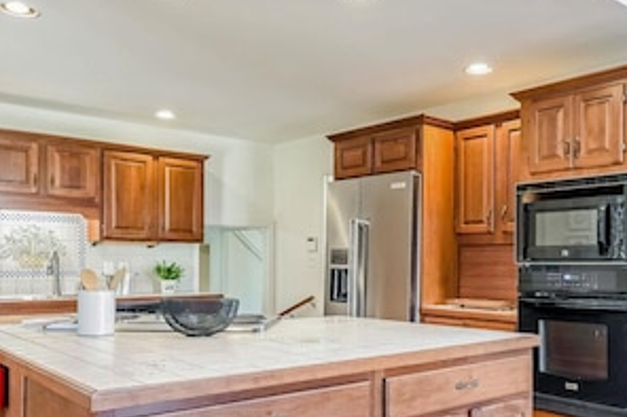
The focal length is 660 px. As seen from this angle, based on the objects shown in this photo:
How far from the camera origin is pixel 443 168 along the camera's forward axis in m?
4.55

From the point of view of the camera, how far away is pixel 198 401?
5.11ft

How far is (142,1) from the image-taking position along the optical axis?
10.6 feet

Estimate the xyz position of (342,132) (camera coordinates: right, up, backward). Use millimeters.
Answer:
(243, 597, -5468)

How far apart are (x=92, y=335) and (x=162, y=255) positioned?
3973mm

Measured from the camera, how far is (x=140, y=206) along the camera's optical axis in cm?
565

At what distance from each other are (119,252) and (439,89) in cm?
308

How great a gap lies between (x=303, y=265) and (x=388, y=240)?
186 cm

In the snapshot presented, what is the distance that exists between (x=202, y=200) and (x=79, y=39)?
94.1 inches

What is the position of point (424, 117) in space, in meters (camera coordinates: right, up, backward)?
(0.75, 0.59, -4.48)

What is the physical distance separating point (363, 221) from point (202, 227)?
1825 mm

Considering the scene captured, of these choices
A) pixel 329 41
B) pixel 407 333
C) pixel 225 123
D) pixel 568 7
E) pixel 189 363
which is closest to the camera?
pixel 189 363

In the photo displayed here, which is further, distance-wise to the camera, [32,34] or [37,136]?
[37,136]

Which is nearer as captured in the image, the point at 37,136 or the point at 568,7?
the point at 568,7

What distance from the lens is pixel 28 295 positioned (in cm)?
534

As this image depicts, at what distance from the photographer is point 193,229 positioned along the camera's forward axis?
19.5ft

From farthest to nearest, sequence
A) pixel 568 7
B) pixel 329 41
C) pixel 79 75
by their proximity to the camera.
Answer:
pixel 79 75 → pixel 329 41 → pixel 568 7

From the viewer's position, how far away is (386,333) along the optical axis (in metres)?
2.50

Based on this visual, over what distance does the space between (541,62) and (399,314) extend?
1.79 meters

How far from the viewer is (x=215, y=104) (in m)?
5.26

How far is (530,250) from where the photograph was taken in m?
3.58

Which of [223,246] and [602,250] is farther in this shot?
[223,246]

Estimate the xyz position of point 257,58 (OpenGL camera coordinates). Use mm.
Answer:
(-317, 859, -4031)
